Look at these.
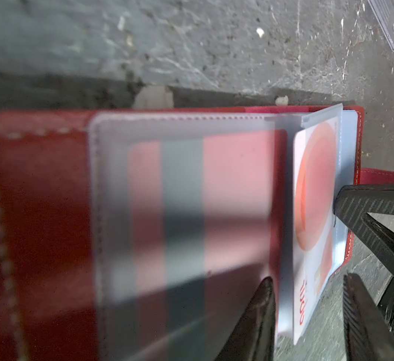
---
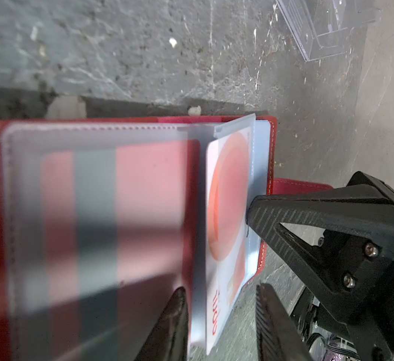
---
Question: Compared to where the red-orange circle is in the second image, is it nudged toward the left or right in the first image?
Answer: Right

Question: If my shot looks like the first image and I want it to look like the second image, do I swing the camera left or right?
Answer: Right

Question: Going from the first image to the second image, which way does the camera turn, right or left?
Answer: Right

